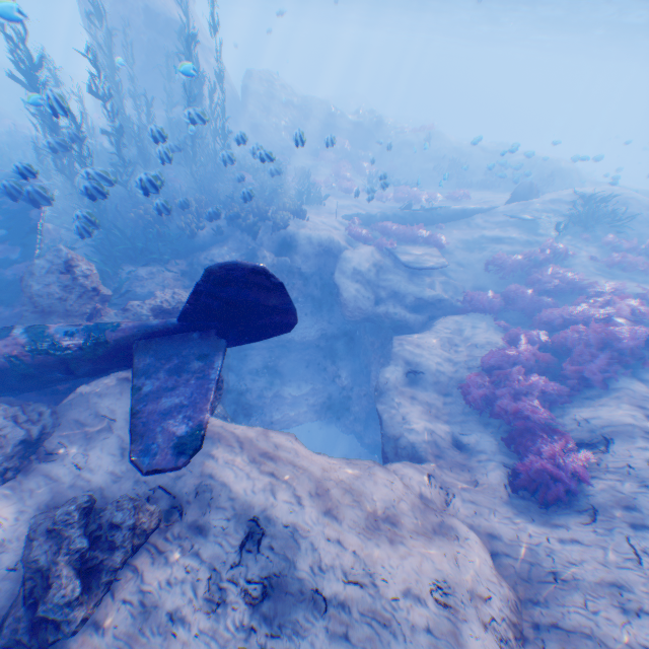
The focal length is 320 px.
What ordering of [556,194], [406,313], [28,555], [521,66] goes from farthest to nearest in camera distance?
[521,66]
[556,194]
[406,313]
[28,555]

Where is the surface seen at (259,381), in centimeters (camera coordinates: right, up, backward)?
(-304, -267, -1510)

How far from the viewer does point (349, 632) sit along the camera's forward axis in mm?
4012

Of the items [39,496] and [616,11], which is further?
[616,11]

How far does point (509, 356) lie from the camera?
949 cm

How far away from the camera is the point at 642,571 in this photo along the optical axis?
476 cm

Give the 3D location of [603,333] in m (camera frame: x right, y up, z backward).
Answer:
(7.42, -0.23, -8.62)

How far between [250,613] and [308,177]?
71.6 ft

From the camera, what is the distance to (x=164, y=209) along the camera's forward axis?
30.1ft

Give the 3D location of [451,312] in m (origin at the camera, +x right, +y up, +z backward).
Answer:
(5.10, 0.47, -13.02)

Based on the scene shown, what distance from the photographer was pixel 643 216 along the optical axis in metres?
14.9

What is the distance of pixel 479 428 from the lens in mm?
8484

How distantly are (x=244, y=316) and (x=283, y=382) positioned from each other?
9.90 meters

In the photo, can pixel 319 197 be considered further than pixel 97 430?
Yes

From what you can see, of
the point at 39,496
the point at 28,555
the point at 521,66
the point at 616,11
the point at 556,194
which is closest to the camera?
the point at 28,555

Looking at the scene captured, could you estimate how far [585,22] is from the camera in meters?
30.9

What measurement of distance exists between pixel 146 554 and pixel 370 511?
334 cm

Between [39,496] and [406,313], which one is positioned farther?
[406,313]

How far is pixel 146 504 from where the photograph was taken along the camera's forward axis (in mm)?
4551

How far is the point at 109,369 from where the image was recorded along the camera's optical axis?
614cm

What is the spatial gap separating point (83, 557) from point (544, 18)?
162 feet

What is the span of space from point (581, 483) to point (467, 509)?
2.17 meters

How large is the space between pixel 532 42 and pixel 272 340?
58687 mm
